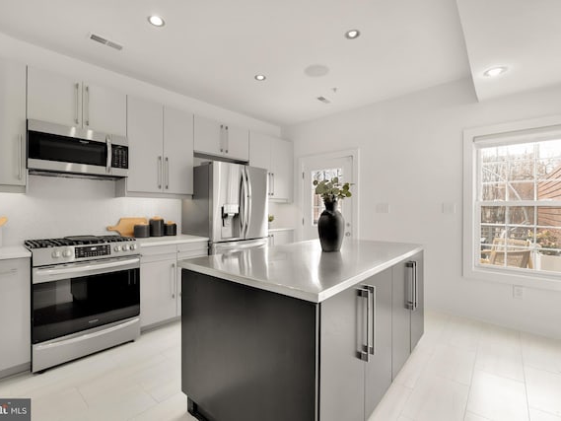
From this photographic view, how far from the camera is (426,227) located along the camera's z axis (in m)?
3.55

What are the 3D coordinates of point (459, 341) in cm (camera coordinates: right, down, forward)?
(163, 119, 267)

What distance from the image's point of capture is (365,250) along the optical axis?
6.84ft

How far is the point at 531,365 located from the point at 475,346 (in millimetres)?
381

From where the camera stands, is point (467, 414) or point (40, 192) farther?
point (40, 192)

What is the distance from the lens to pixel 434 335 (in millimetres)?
2781

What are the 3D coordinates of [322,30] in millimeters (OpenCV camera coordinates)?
(341, -1459, 2356)

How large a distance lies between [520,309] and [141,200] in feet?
13.8

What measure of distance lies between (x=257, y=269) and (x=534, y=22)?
7.53 feet

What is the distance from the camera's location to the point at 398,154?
3.78m

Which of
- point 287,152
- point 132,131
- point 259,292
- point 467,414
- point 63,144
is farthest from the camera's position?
point 287,152

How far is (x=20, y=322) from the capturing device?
6.79ft

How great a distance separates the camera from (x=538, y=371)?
2.19 metres

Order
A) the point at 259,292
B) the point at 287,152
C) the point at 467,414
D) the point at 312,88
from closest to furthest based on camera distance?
the point at 259,292
the point at 467,414
the point at 312,88
the point at 287,152

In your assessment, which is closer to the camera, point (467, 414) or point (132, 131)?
point (467, 414)

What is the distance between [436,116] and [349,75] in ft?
3.92

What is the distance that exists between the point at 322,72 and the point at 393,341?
8.63 feet

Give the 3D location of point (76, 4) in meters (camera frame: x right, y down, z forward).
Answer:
(-1.46, -1.47, 2.07)

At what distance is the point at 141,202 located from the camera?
336 cm

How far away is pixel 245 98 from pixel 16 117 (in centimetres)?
238

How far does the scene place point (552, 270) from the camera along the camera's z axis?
2892 mm

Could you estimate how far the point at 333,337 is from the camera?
1.19 meters

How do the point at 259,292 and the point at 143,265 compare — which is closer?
the point at 259,292
